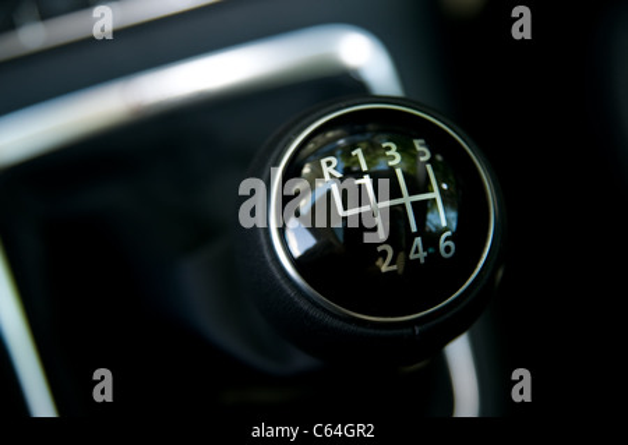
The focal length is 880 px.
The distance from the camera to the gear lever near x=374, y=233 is 16.2cm.
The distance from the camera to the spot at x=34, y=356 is 19.8cm.
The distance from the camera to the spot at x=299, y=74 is 20.9cm.
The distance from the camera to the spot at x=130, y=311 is 20.5cm.
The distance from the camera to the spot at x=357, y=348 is 16.8cm.
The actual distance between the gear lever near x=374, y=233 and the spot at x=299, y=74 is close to 6.1cm.
